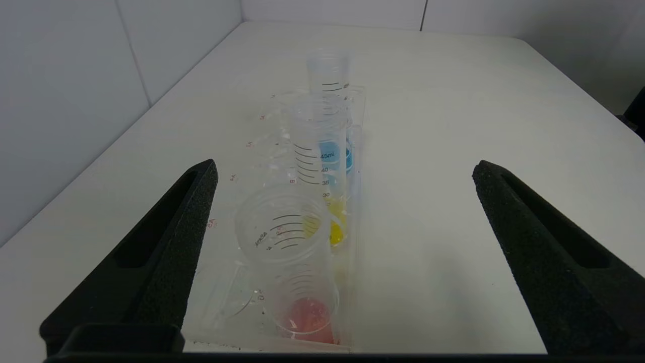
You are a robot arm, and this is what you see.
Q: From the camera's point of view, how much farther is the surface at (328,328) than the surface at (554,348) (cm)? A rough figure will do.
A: 12cm behind.
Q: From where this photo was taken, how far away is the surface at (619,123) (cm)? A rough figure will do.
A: Roughly 41cm from the viewpoint.
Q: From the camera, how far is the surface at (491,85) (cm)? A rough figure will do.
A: I'd say 48cm.
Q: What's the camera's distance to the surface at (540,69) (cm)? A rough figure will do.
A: The depth is 53cm.
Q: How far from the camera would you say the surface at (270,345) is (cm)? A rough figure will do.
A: That's 19cm.
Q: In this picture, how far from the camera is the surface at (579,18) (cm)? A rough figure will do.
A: Roughly 61cm from the viewpoint.
